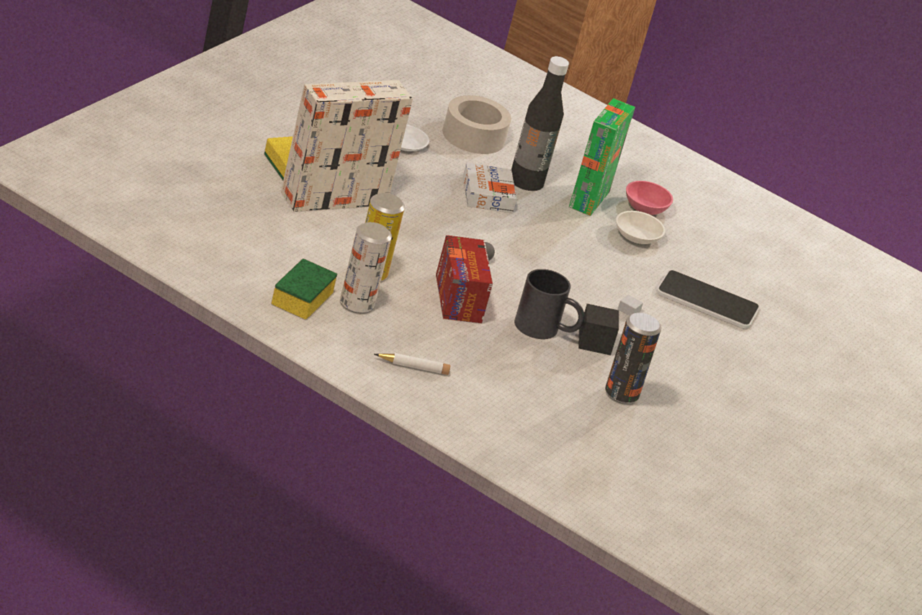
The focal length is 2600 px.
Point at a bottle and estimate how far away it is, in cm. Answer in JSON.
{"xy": [540, 130], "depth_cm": 421.8}
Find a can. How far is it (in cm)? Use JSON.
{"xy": [633, 358], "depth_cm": 379.5}
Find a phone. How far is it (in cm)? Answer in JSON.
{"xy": [708, 299], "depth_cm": 411.6}
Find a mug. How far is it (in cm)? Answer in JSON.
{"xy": [545, 305], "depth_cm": 390.0}
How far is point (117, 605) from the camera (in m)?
4.255
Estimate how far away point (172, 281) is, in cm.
384.6
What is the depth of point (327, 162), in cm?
404.1
